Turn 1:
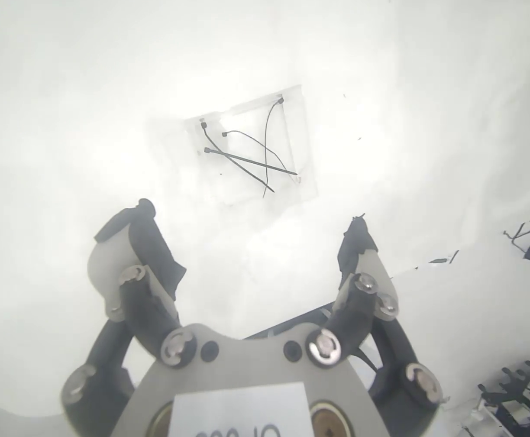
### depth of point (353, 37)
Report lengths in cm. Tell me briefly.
The depth of point (353, 37) is 17.3 cm.

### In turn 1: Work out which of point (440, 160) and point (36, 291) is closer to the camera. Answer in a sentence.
Out of point (440, 160) and point (36, 291), closest to the camera is point (36, 291).

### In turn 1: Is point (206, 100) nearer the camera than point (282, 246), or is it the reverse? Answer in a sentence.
Of point (282, 246) and point (206, 100), the one nearer the lens is point (206, 100).

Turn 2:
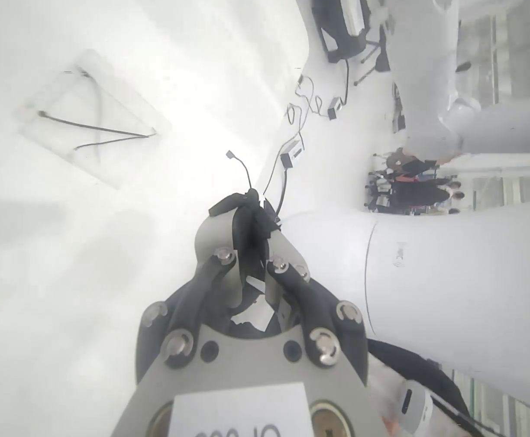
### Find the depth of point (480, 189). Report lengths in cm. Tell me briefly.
From the lens, point (480, 189) is about 344.2 cm away.

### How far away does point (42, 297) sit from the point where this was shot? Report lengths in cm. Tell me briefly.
Point (42, 297) sits 18.5 cm from the camera.

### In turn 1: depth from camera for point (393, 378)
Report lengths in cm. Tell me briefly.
The scene depth at point (393, 378) is 7.2 cm.

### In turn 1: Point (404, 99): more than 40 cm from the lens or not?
no

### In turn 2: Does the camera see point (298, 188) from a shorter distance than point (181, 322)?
no

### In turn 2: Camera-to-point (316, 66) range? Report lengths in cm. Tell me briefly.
The distance from the camera to point (316, 66) is 185.4 cm.

